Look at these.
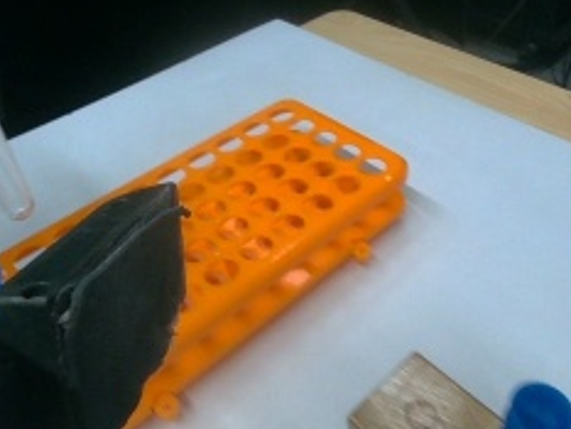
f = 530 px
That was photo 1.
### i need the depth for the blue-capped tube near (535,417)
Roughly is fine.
13cm.

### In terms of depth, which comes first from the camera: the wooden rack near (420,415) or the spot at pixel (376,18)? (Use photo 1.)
The wooden rack near (420,415).

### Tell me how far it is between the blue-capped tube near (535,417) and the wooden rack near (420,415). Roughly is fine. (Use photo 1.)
5cm.

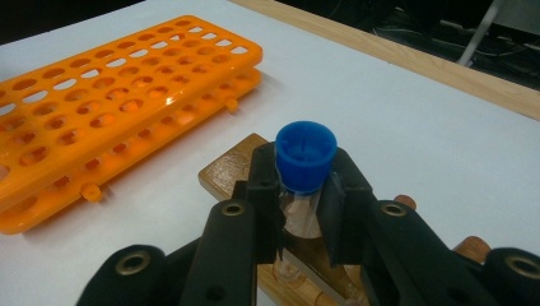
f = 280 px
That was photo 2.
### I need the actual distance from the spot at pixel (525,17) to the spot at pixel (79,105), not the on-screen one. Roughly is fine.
170cm.

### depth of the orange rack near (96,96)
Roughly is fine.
21cm.

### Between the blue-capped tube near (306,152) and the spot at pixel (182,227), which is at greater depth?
The spot at pixel (182,227).

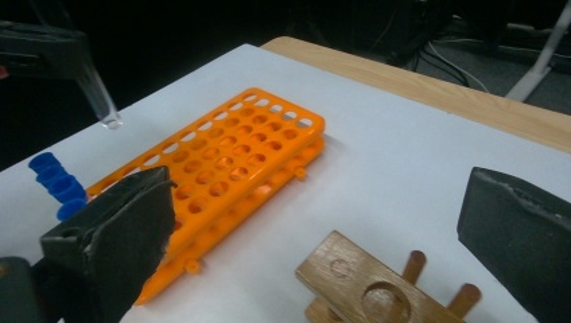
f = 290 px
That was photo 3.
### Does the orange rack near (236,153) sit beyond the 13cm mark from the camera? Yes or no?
Yes.

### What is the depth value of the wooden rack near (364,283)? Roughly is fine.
15cm.

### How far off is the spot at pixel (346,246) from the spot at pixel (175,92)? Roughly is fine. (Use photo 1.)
28cm.

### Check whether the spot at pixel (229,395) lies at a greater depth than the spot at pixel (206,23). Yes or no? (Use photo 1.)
No.

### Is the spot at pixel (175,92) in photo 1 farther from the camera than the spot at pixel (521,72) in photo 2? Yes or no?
No.

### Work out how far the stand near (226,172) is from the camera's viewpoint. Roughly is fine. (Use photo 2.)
12cm.

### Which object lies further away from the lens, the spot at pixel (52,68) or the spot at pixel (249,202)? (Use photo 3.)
The spot at pixel (249,202).

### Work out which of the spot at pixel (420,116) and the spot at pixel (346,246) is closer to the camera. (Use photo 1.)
The spot at pixel (346,246).

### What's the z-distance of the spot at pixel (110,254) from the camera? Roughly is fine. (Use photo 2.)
18cm.

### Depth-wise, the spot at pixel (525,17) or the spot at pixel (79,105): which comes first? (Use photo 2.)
The spot at pixel (79,105).

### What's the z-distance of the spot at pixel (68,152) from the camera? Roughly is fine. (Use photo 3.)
41cm.

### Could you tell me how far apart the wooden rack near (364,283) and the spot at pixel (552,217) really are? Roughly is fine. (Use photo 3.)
10cm.

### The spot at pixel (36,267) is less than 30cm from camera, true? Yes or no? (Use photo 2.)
Yes.

